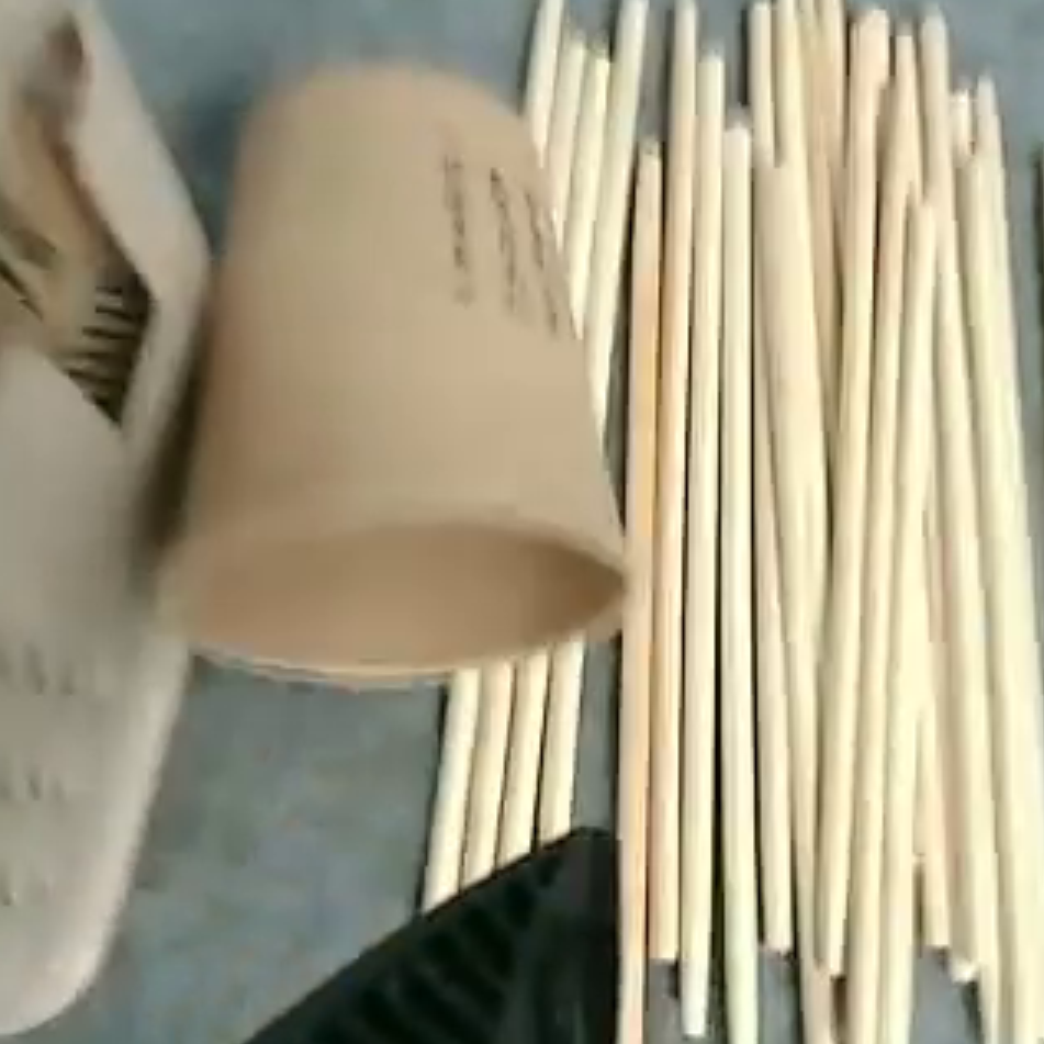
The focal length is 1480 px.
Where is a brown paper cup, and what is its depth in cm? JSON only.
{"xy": [400, 508], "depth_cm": 20.3}
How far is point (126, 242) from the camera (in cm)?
20.0
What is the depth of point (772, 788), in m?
0.27
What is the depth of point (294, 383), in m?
0.21
